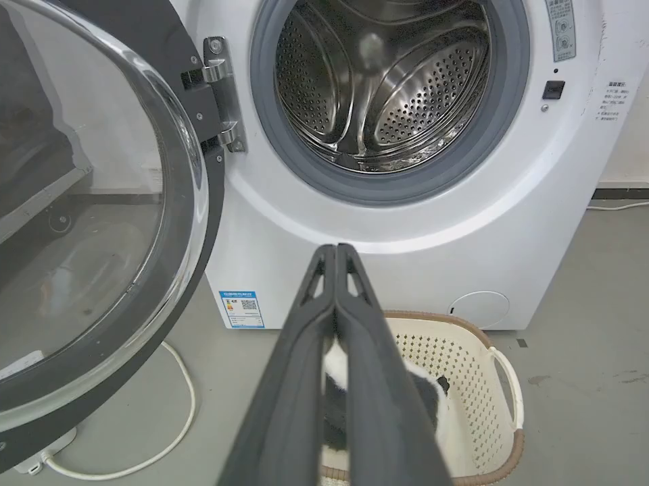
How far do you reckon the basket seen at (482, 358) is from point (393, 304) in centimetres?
17.4 centimetres
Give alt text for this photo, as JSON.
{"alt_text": "A gripper points toward an open front-loading washing machine, with a laundry basket on the floor below."}
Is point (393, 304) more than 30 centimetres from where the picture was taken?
Yes
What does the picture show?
A white front-loading washing machine stands with its round door open, behind a grey gripper and a cream basket holding some dark and white fabric.
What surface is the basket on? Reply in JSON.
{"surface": "smooth grey floor"}
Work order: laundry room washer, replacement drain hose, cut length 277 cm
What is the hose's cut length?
The hose's cut length is 277 cm.
